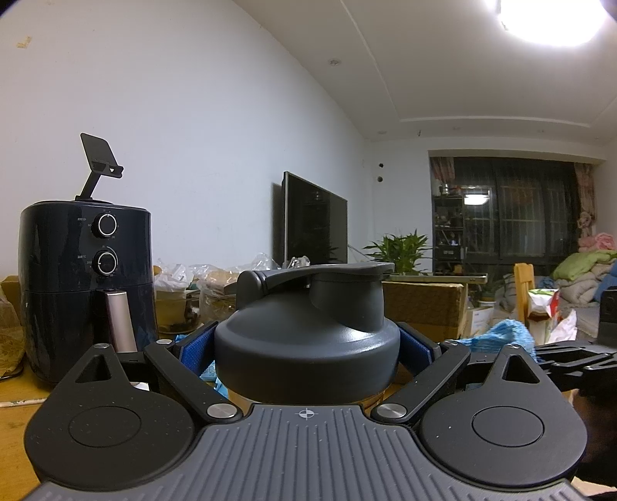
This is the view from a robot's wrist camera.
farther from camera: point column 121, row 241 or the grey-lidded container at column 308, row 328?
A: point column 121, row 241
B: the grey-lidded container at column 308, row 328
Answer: A
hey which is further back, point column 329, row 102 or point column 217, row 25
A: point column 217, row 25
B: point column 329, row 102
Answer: B
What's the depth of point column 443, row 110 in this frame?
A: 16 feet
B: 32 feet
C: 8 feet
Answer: C
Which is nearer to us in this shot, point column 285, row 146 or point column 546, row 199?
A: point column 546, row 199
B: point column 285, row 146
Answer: B
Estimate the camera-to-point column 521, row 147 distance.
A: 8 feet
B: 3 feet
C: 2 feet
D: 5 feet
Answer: A
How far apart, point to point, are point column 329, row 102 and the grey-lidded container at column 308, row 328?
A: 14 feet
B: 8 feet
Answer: B
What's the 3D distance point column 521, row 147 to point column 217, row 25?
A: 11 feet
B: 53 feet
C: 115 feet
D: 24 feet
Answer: A
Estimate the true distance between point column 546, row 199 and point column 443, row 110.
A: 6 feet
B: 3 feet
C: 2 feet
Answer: A
